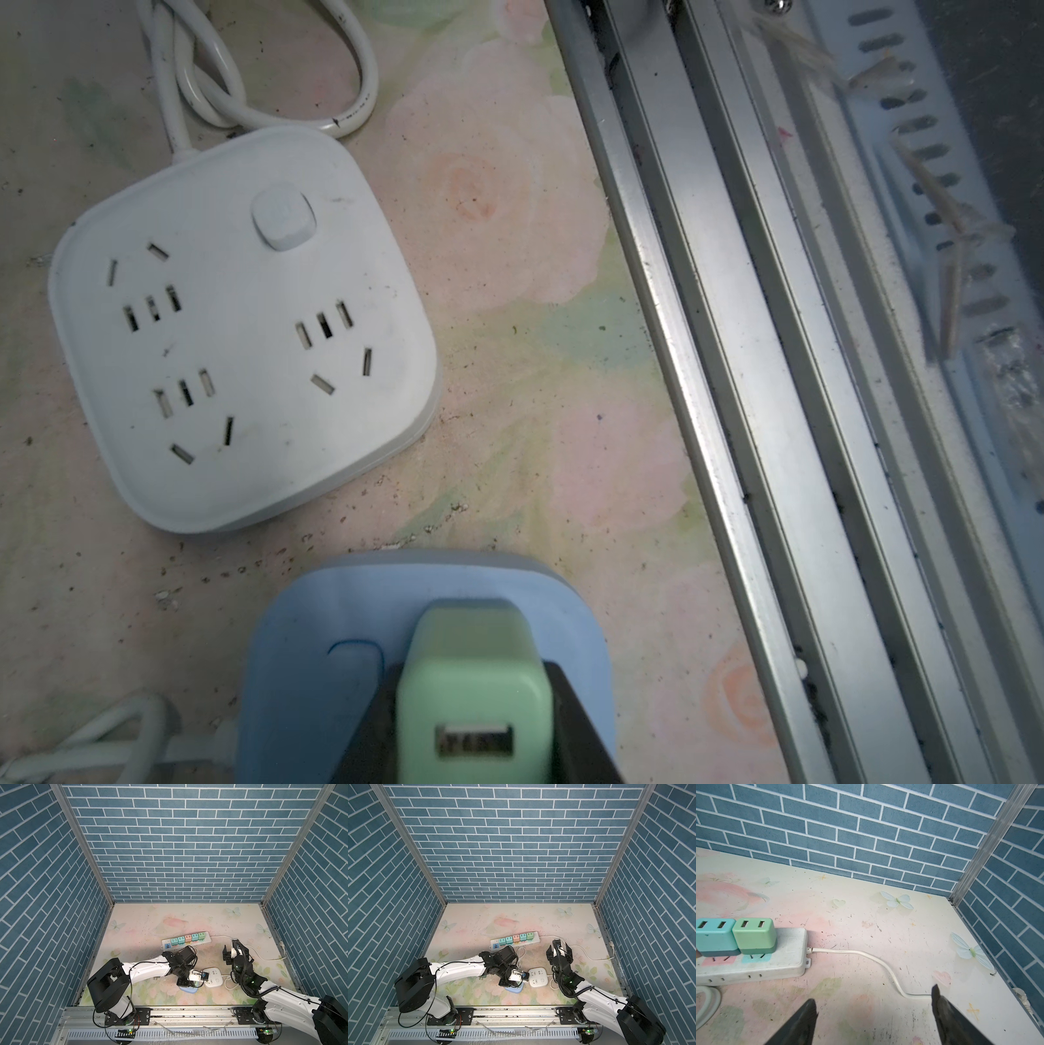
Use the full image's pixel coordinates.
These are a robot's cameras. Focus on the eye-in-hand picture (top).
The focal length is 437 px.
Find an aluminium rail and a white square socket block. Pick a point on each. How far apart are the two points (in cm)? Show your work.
Aluminium rail: pixel (709, 380), depth ≈ 15.6 cm
White square socket block: pixel (241, 325), depth ≈ 12.4 cm
Difference in the image plane ≈ 15.0 cm
Depth difference = 15.6 - 12.4 = 3.2 cm
Distance = √(difference in the image plane² + depth difference²) = √(15.0² + 3.2²) = 15.3 cm
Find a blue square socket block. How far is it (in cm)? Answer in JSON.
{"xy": [308, 652], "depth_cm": 10.7}
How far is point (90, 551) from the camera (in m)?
0.15
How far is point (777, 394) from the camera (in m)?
0.15
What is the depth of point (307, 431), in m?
0.12
